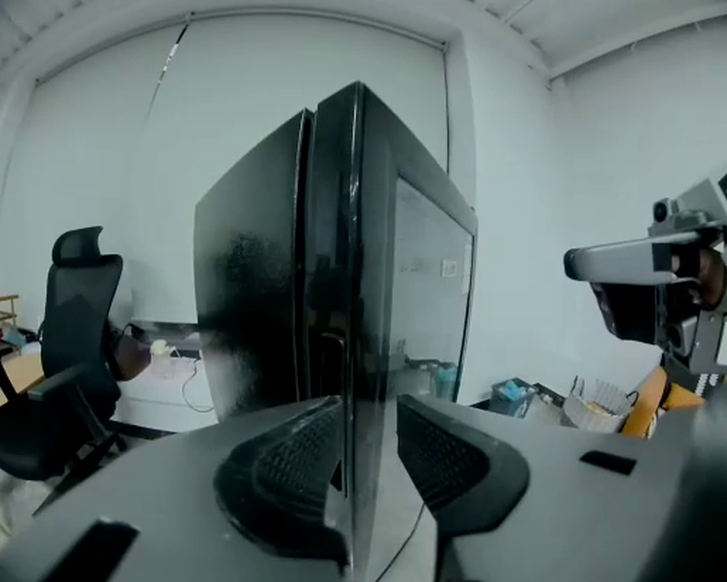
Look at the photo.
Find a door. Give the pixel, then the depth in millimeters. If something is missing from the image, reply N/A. <356, 280>, 105 mm
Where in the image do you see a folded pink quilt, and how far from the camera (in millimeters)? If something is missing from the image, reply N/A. N/A
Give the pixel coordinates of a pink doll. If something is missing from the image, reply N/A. N/A
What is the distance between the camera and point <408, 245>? 137 mm
